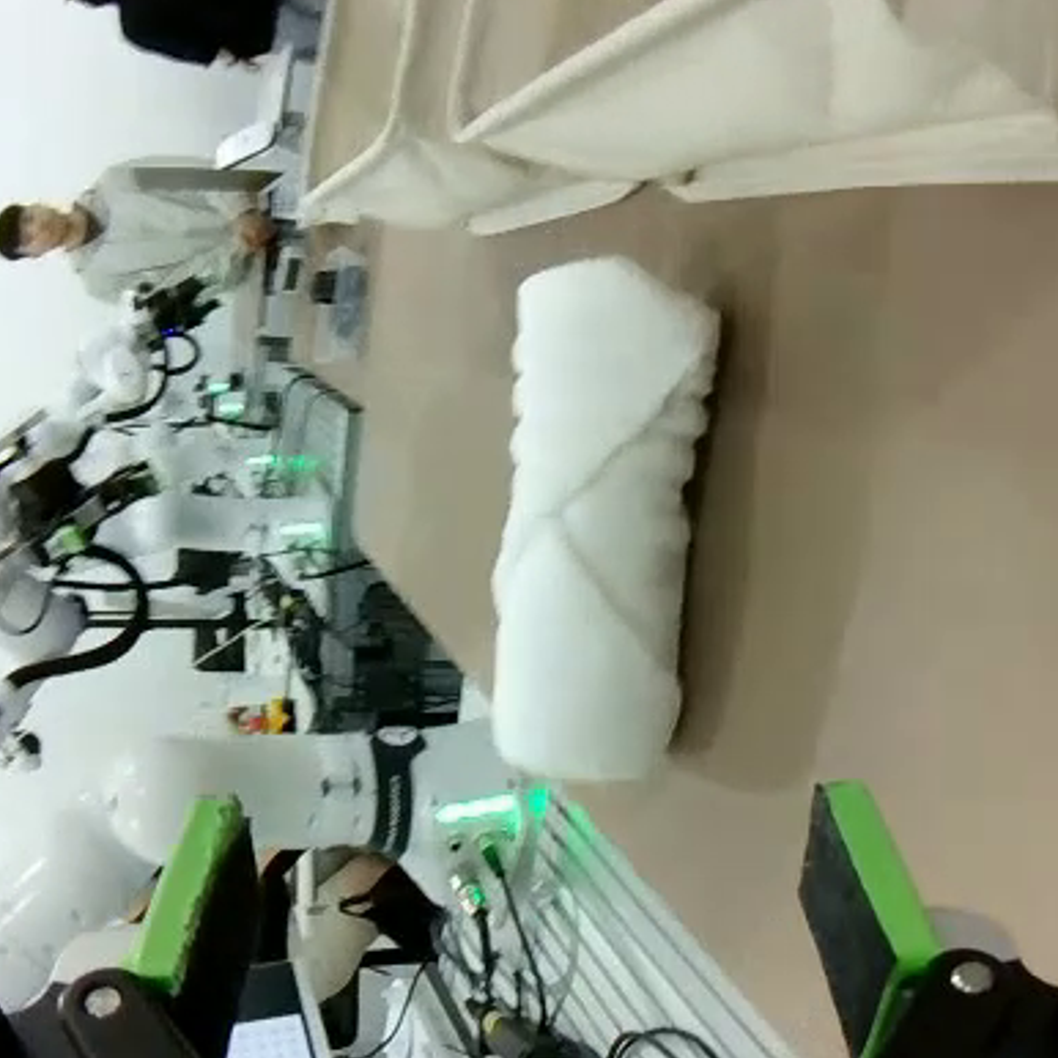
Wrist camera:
### How broad is the white towel in millimetres?
about 76 mm

### How long is the white towel in millimetres?
about 215 mm

### What's the range from the camera to the white towel in millimetres?
about 386 mm

